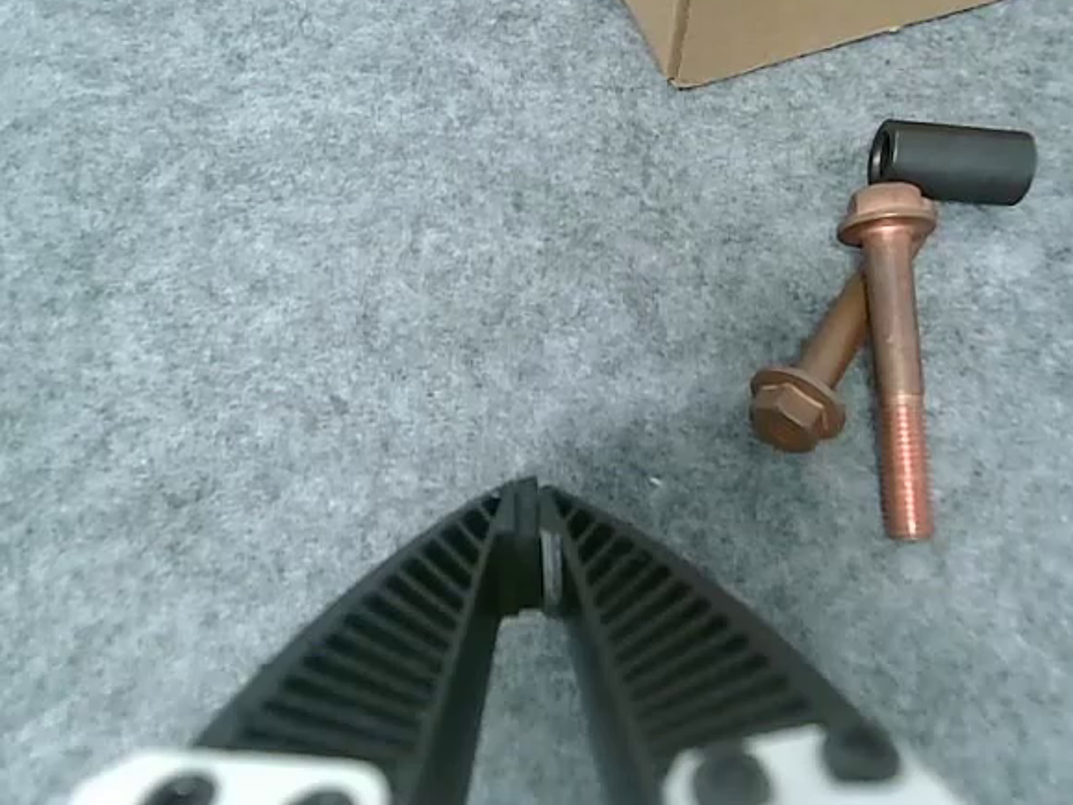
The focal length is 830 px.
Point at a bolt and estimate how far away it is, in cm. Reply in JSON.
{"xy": [892, 216], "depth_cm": 18.4}
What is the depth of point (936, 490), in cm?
18.0
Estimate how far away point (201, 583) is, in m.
0.164
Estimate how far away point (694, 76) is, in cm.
21.5
